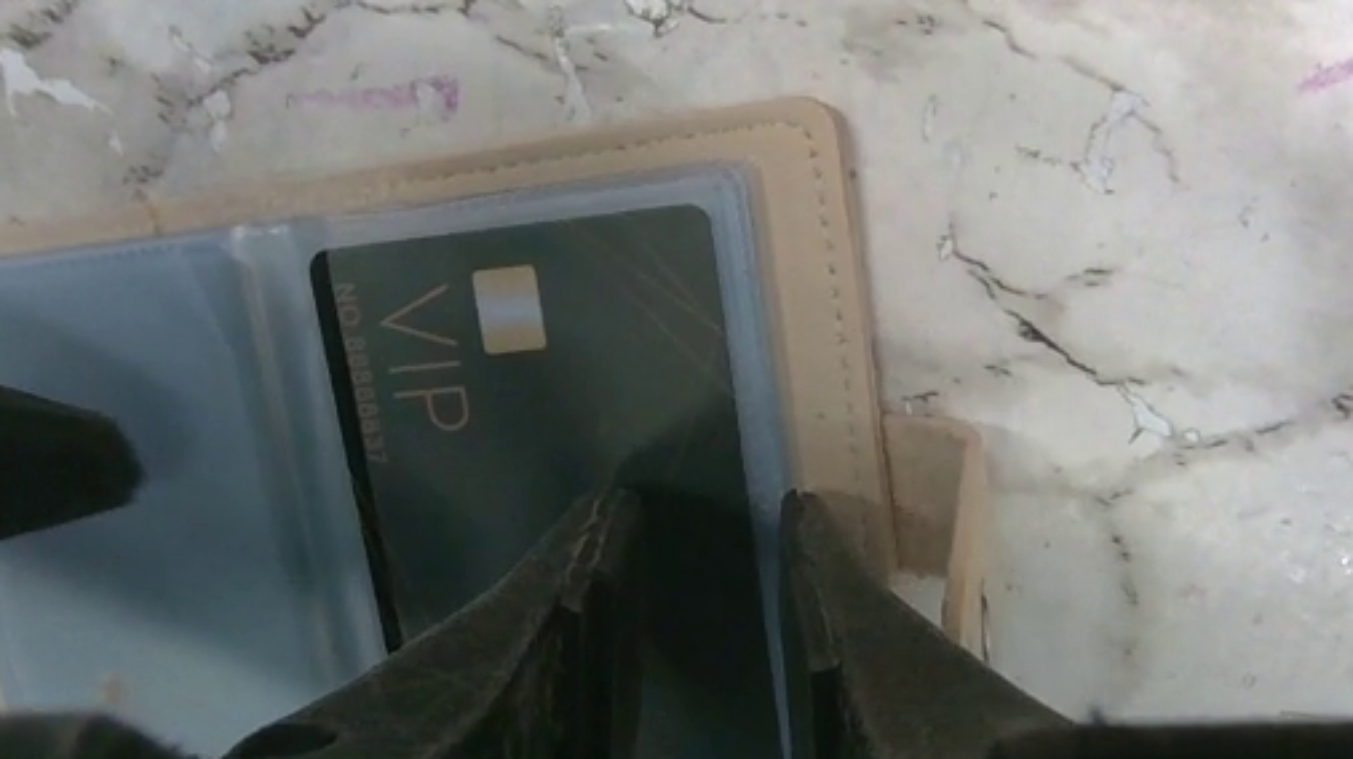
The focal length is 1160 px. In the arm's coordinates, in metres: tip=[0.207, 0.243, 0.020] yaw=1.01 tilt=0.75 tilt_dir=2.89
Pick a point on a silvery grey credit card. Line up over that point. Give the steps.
Silvery grey credit card: at (528, 340)
Going straight down, the gripper lands at: (717, 512)
Error right in the image ≈ -0.025 m
Error up in the image ≈ 0.022 m
Image right, in the arm's axes = (cos(yaw), sin(yaw)) = (cos(1.01), sin(1.01)) = (0.532, 0.847)
Image up, in the arm's axes = (-sin(yaw), cos(yaw)) = (-0.847, 0.532)
Move = error right × image right + error up × image up = -0.025 × (0.532, 0.847) + 0.022 × (-0.847, 0.532) = (-0.032, -0.009) m
New position = tip + move = (0.207, 0.243) + (-0.032, -0.009) = (0.175, 0.234) m
Length of the move = √((-0.032)² + (-0.009)²) = 0.033 m
Lined up already (within 0.02 m)? 0.033 ≥ 0.02, so no
